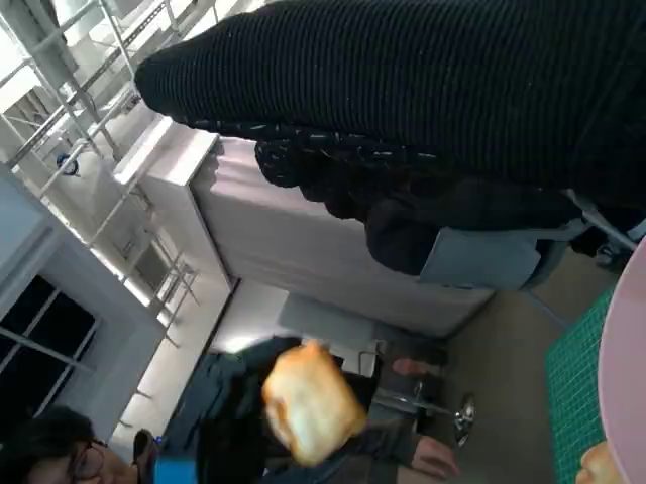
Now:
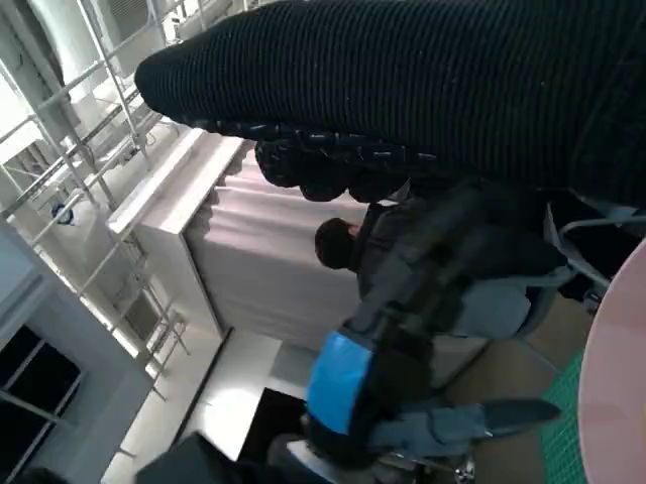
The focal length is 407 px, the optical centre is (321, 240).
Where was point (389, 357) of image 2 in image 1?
moved
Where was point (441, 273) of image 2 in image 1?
moved
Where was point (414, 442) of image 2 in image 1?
moved
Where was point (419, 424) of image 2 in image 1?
moved
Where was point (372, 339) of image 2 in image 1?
moved
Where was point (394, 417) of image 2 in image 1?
moved
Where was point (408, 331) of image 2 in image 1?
moved
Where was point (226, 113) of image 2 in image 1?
on the gripper
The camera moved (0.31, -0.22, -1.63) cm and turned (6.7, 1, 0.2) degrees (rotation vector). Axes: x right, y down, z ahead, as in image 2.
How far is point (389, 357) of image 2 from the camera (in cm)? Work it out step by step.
Match in image 1: it moved, so can't triangulate
Estimated depth ≈ 19.6 cm
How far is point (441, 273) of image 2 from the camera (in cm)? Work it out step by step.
Match in image 1: it moved, so can't triangulate
Estimated depth ≈ 19.7 cm
